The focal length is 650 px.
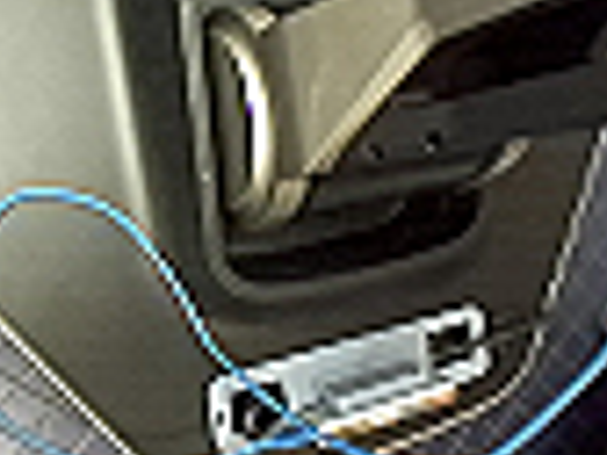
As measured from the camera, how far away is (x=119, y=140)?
362 millimetres

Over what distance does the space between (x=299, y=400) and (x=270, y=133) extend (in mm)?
194

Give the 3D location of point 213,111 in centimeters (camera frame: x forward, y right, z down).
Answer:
(35.8, -5.1, -6.4)

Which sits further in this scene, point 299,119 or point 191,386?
point 191,386

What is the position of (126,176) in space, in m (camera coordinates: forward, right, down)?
(0.365, -0.102, -0.030)

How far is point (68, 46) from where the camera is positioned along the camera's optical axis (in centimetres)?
34.9

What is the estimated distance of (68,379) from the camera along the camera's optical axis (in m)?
0.359

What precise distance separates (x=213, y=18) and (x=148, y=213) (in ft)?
0.375

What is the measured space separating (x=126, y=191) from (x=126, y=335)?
0.086 m

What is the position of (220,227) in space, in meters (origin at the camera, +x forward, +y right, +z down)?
(0.368, -0.048, 0.000)

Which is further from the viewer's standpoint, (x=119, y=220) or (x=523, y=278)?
(x=523, y=278)

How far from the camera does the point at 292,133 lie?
0.316 metres

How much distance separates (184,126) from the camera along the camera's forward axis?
1.155 feet

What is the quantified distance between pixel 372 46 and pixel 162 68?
0.128 metres

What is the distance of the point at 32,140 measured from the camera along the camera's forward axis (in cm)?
34.0

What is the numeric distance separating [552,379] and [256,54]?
2.822ft

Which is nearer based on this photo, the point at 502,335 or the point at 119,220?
the point at 119,220

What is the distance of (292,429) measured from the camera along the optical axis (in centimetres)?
41.9

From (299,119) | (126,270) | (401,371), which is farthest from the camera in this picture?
(401,371)

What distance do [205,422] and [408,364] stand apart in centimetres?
15.2

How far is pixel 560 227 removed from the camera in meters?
0.539

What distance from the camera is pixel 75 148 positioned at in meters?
0.351

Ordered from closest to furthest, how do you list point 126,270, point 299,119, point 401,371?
point 299,119 → point 126,270 → point 401,371
